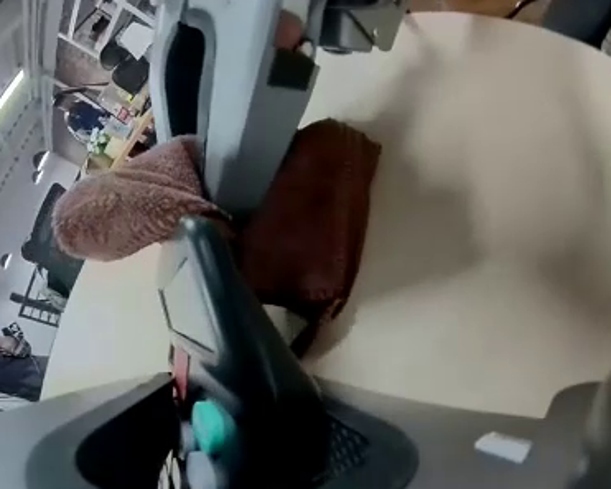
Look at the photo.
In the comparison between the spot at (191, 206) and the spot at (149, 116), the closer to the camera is the spot at (191, 206).
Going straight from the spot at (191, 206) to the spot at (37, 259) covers 1413 millimetres.
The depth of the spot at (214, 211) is 94 millimetres.
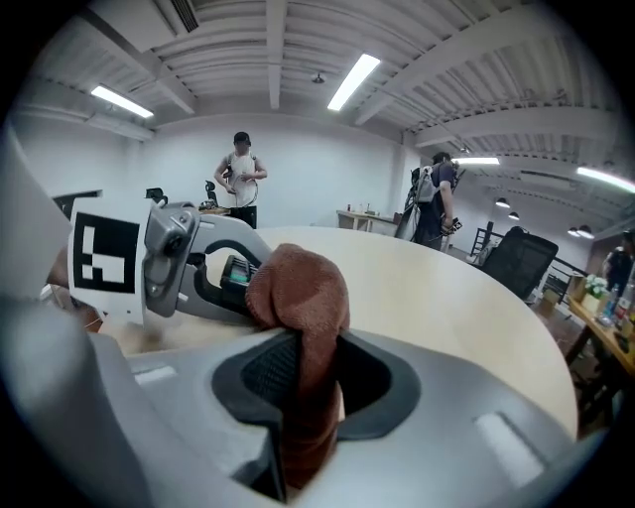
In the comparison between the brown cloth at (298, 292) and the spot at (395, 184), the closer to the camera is the brown cloth at (298, 292).
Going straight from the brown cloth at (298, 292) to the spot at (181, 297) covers 112 millimetres.
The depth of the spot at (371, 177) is 3255 millimetres.
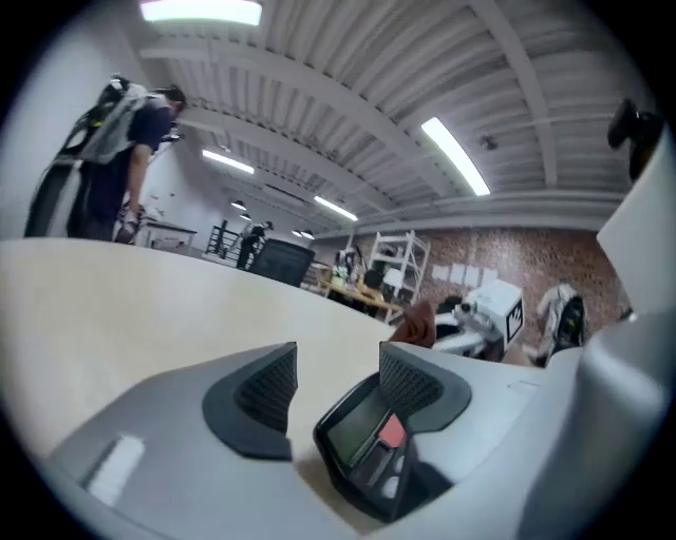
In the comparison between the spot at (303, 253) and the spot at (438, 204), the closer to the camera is the spot at (303, 253).
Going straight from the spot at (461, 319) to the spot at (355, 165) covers 3529 millimetres.
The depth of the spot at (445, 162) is 2003 millimetres.
